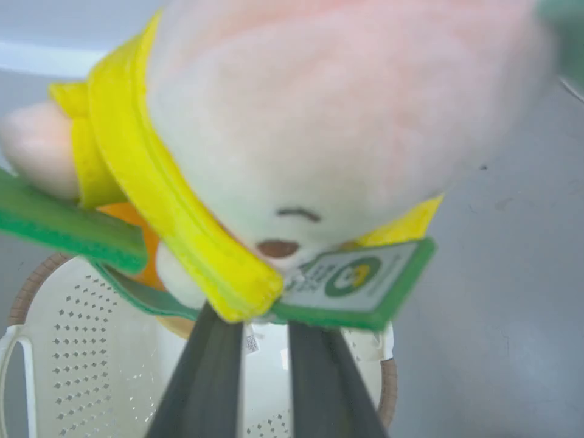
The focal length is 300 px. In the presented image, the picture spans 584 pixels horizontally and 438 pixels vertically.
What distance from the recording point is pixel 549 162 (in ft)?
1.905

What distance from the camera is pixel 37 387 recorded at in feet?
0.734

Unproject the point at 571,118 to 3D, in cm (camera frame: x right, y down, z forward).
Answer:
(59.5, -21.4, 63.5)

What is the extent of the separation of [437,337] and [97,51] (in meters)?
0.505

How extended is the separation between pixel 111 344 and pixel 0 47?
30.8 centimetres

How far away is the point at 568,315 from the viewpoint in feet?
1.506

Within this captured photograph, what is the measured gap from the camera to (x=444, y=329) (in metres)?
0.426

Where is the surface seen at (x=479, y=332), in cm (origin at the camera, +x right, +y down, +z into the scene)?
(26.2, 16.0, 43.1)

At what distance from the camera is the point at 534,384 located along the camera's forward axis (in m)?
0.411

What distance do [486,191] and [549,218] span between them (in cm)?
11.8

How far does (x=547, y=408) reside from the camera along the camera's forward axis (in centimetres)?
39.9

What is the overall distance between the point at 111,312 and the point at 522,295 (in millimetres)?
575

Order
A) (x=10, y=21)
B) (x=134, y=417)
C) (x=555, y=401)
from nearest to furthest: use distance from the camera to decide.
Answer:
(x=10, y=21) < (x=134, y=417) < (x=555, y=401)

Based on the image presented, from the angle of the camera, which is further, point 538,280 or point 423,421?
point 538,280

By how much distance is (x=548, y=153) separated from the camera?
1.930 feet

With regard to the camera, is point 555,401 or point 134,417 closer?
point 134,417

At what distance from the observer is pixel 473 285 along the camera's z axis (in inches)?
18.06
